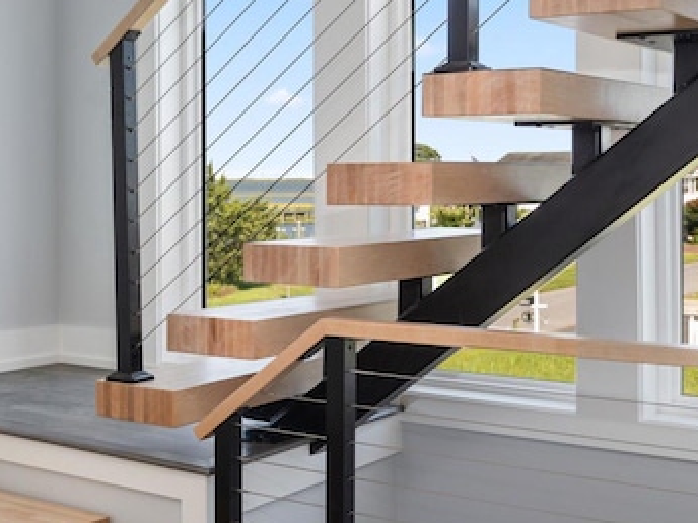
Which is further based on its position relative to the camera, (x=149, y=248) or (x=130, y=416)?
(x=149, y=248)

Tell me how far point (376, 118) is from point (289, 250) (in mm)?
1298

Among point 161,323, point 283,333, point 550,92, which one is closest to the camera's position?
point 550,92

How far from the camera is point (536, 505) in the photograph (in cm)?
361

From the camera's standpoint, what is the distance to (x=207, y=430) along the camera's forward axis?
2852 millimetres

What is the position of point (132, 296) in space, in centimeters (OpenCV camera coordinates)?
(-54, 9, 303)

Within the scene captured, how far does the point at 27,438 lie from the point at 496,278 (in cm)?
143

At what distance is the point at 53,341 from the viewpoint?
469 cm

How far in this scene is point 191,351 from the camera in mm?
2887

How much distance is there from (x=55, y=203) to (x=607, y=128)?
246 cm

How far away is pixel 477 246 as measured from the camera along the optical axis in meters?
3.21

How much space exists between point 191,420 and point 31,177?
199cm

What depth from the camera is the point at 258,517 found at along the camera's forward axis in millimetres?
3273

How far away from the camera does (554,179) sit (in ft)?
9.91

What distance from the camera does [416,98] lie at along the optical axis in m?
3.93

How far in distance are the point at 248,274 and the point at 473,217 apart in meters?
1.31

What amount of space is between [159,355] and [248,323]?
5.50 feet

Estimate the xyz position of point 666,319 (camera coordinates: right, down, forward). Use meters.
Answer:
(0.87, 0.16, 3.45)

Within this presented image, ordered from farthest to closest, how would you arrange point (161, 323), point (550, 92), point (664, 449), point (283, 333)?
1. point (161, 323)
2. point (664, 449)
3. point (283, 333)
4. point (550, 92)

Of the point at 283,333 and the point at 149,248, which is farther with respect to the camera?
the point at 149,248

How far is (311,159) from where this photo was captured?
4.04m

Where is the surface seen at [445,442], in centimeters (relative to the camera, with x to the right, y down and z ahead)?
(29, 55, 378)

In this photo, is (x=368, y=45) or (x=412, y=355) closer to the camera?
(x=412, y=355)
